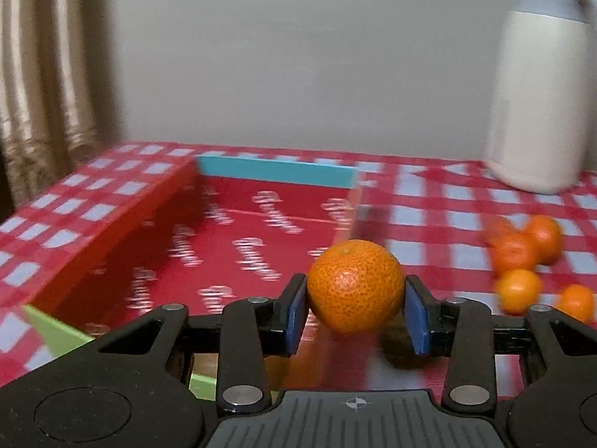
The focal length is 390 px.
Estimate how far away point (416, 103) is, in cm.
53.7
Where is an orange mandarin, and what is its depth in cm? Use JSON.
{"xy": [355, 286], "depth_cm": 12.7}
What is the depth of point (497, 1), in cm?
46.0
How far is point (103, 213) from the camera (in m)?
0.357
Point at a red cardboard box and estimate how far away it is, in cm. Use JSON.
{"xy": [233, 242], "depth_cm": 32.3}
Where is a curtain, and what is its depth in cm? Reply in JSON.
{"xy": [41, 40], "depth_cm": 45.5}
